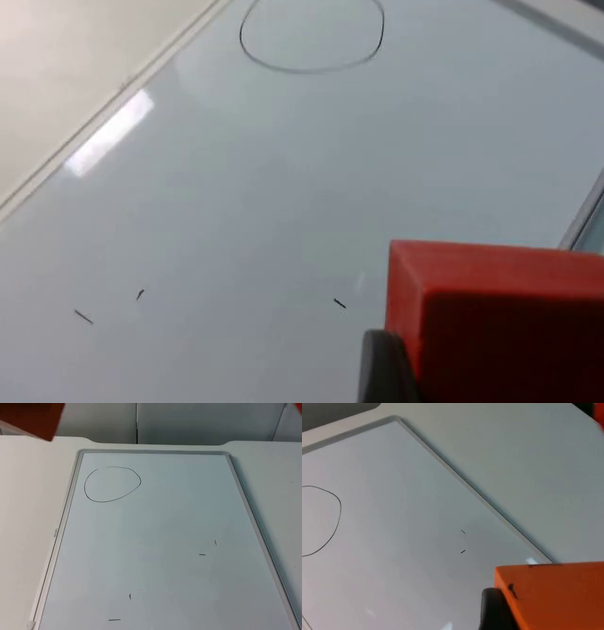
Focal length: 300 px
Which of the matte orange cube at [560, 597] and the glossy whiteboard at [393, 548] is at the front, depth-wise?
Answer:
the matte orange cube
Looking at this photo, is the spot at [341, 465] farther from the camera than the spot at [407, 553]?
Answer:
yes
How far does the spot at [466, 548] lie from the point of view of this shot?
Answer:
about 53.8 centimetres
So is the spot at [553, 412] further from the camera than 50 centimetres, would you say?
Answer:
yes
